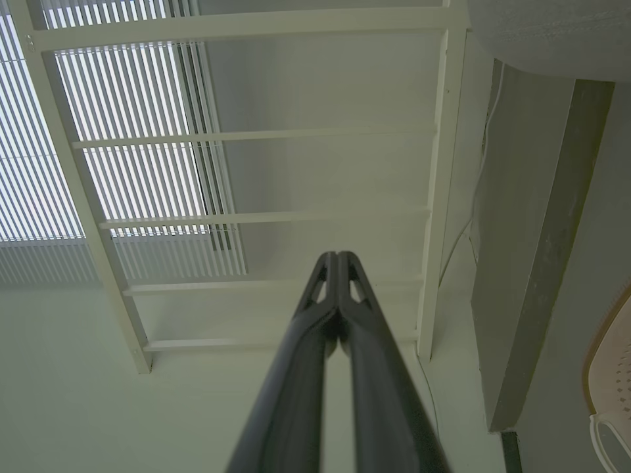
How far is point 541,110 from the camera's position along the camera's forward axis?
1.848 feet

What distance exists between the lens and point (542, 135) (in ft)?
1.903

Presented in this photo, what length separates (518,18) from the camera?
0.855 feet

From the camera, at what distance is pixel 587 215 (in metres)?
0.551

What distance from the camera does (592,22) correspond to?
19.8 centimetres

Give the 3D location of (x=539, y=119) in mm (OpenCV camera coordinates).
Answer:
(415, -218, 571)

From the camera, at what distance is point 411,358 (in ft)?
3.105

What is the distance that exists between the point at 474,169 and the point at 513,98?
21.5 centimetres

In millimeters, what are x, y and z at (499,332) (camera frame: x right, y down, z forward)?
(460, 239, 780)

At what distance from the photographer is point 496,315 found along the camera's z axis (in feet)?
2.503

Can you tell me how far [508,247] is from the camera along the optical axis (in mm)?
695

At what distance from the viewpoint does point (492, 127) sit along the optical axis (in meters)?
0.718

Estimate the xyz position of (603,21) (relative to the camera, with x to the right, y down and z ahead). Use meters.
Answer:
(0.184, -0.138, 0.189)
